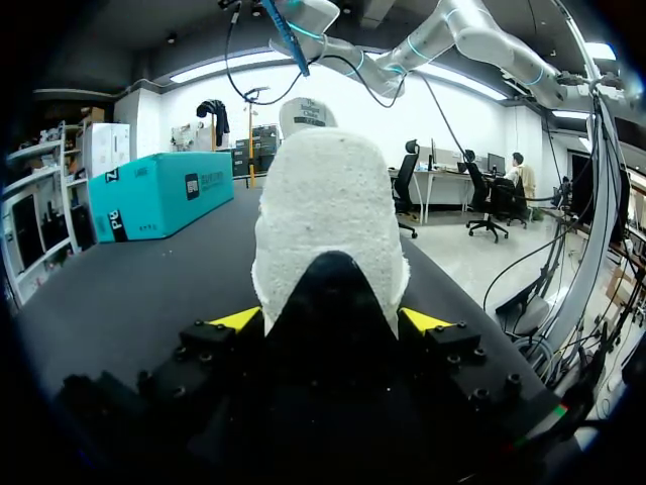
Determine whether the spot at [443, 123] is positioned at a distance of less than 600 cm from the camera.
yep
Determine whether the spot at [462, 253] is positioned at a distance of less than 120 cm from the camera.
nope
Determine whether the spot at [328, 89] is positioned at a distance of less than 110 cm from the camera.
nope
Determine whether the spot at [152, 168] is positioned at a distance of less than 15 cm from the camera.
nope
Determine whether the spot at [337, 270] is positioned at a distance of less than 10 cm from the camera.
yep
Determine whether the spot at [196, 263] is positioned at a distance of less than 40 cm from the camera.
yep
